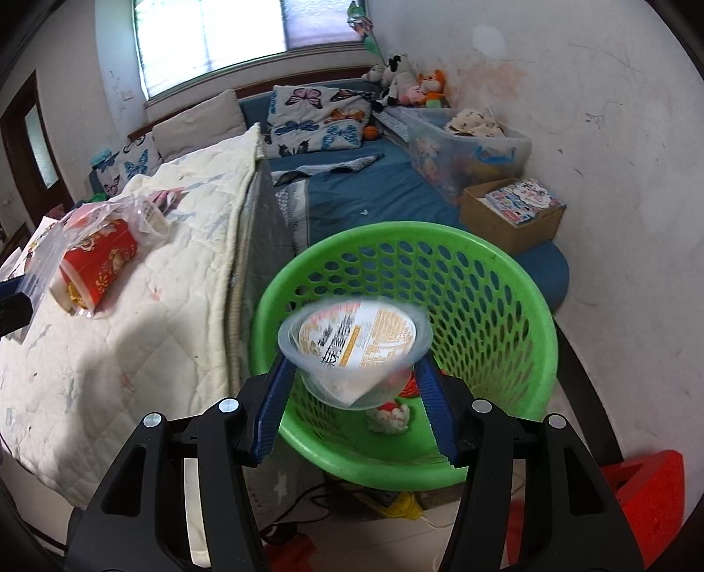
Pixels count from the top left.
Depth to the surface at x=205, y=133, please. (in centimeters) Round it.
121 cm.
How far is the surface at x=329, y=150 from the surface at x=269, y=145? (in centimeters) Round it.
36 cm
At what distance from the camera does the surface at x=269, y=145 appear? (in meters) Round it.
Approximately 1.33 m.
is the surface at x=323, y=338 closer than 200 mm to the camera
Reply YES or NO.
YES.
